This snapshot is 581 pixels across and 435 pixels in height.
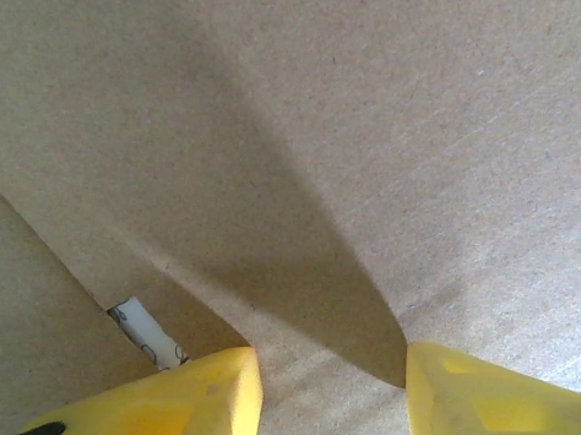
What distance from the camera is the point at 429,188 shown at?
8.7cm

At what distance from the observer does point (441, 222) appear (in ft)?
0.290

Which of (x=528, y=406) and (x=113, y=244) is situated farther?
(x=113, y=244)

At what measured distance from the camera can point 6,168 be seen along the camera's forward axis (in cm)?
8.5

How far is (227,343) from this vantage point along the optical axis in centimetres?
9.5

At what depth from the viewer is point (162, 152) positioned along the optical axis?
0.084 meters

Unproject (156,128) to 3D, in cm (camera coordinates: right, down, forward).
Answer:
(-2.3, -1.5, 8.3)

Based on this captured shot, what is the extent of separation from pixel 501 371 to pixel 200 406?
0.048m

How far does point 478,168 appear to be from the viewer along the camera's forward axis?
0.086 meters

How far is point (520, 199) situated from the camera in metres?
0.087

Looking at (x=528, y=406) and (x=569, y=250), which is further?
(x=569, y=250)

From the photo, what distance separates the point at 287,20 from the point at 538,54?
1.76 inches

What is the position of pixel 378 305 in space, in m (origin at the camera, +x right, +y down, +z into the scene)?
(0.017, 0.017, 0.093)

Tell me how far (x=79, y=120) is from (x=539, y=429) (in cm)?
8.7

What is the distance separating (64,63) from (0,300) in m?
0.045

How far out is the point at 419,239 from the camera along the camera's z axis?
8.9 centimetres

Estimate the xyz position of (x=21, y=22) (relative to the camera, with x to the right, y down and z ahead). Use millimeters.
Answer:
(-43, -32, 78)

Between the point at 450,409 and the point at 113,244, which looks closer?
the point at 450,409

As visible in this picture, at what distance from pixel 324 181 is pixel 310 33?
0.026 m

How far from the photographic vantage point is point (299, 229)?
8.8 centimetres
